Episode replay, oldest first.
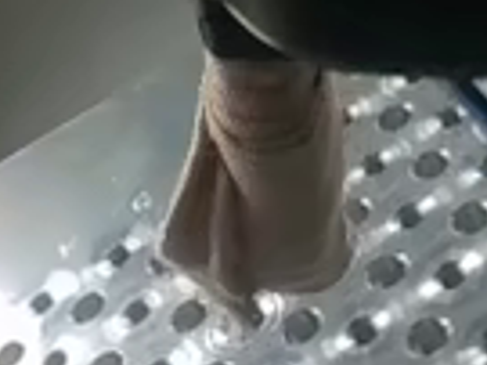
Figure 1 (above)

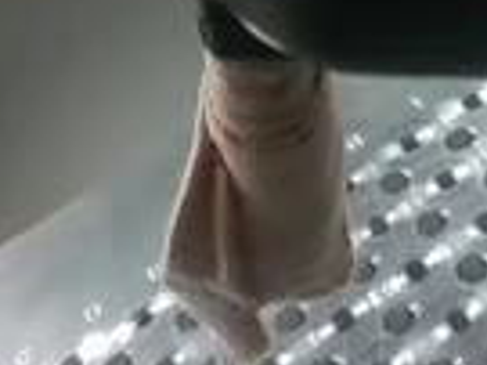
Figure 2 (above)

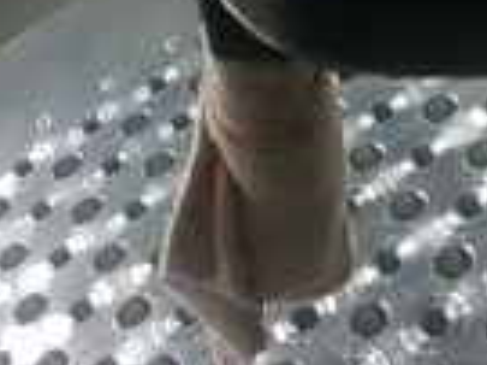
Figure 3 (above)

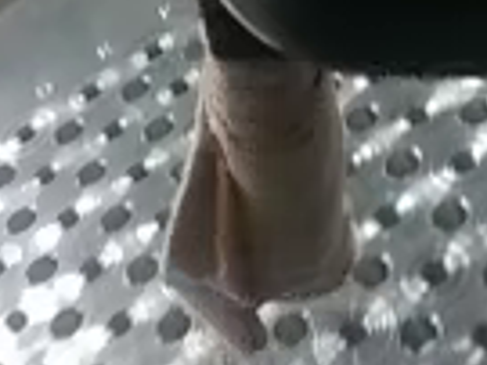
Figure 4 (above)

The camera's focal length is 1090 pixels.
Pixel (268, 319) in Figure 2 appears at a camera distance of 0.26 m.
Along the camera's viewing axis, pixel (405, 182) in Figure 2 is 0.27 m out.
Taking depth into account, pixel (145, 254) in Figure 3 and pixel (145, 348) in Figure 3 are 0.03 m apart.
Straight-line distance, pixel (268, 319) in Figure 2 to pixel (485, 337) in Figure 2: 0.05 m.
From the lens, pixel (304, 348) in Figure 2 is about 0.24 m away.
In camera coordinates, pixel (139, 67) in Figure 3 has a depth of 0.30 m.
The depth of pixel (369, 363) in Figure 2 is 0.23 m.
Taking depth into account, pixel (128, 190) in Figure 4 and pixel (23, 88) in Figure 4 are 0.06 m apart.
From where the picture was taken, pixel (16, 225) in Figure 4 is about 0.28 m away.
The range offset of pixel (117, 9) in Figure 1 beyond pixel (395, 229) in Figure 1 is 1.52 m.
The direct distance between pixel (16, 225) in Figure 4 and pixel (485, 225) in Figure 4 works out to 0.12 m.
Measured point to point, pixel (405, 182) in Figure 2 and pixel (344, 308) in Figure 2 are 0.04 m apart.
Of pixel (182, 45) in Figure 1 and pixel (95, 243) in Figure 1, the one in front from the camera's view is pixel (95, 243) in Figure 1.
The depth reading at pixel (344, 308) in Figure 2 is 0.25 m.
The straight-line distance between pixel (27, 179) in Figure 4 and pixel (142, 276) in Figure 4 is 0.06 m.
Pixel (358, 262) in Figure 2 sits 0.26 m from the camera.
